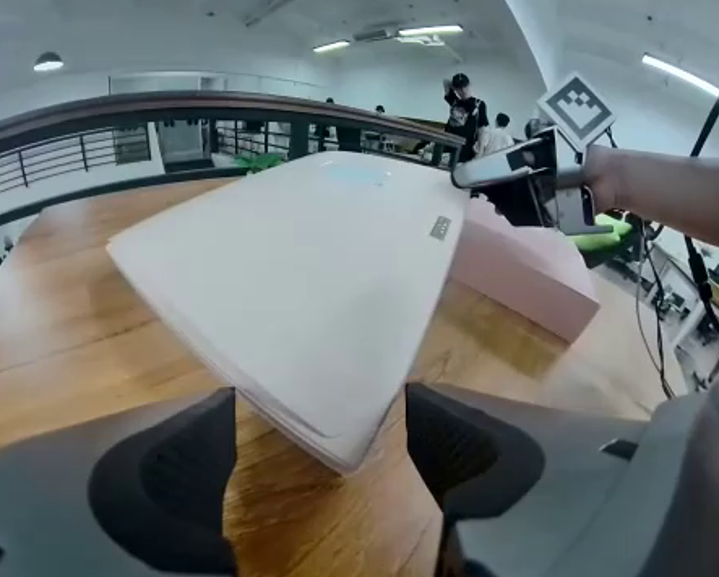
How far away does point column 122, row 295 sit from the point where this was shot? Report lengths in metres.
Answer: around 0.167m
Say the depth of point column 164, row 332. Report lengths in metres.
Answer: around 0.153m
How far is point column 508, row 234 away from point column 490, row 314? Report lengths in metres.
Answer: around 0.135m
I want to know how far point column 490, row 314 is from the camera. Report lengths in metres.
Answer: around 0.273m
Need to know if point column 116, row 190 is further from the camera than point column 508, row 234.
Answer: yep
Give me the range from the camera to point column 143, row 334. Report lengths in metres.
Answer: around 0.146m
